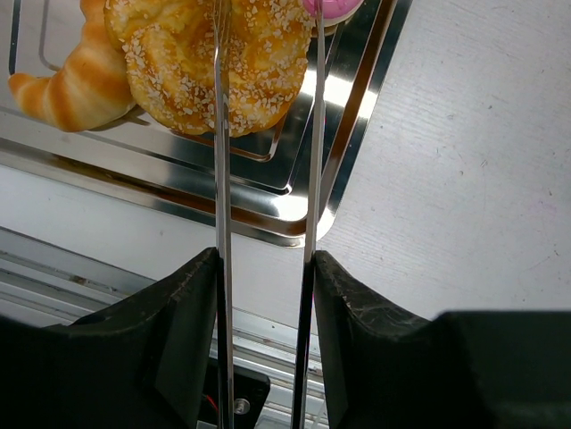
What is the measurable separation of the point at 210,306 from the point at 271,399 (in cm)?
27.9

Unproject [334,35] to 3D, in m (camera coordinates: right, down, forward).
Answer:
(0.043, -0.140, 0.268)

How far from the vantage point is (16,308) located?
0.340 m

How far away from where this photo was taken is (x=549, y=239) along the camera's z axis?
31.0 centimetres

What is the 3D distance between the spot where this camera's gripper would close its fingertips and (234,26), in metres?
0.140

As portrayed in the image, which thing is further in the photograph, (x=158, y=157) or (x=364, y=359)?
(x=158, y=157)

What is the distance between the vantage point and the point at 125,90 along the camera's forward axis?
0.253 metres

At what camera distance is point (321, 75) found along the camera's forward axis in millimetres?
268

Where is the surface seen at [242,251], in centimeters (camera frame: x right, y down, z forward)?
(-3.3, 3.0, 31.7)

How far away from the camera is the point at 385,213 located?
0.305 m

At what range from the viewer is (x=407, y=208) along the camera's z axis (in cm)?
30.4

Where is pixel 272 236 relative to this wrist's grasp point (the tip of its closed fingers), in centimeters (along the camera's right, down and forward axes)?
(0.0, -0.1, 15.8)

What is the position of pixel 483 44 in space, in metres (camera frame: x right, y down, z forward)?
(0.159, -0.135, 0.269)

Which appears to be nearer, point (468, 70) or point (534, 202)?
point (468, 70)

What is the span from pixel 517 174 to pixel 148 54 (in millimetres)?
299

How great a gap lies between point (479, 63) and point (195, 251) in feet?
0.923

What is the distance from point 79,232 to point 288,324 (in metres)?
0.210

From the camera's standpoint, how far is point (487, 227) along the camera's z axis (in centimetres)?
30.8

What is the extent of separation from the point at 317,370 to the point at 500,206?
0.757ft

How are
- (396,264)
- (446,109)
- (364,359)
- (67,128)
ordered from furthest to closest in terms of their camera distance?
(396,264) → (446,109) → (67,128) → (364,359)

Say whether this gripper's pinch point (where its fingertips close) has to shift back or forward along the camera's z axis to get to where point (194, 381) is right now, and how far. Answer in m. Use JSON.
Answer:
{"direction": "back", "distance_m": 0.040}

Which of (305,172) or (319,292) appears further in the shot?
(305,172)

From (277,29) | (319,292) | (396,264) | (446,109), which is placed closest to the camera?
(319,292)

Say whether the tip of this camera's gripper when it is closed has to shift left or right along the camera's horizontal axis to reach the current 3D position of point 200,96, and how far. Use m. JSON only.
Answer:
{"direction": "left", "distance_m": 0.040}

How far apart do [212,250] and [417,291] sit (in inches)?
9.58

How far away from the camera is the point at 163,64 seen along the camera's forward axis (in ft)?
0.639

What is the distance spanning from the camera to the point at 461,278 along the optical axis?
32.1 centimetres
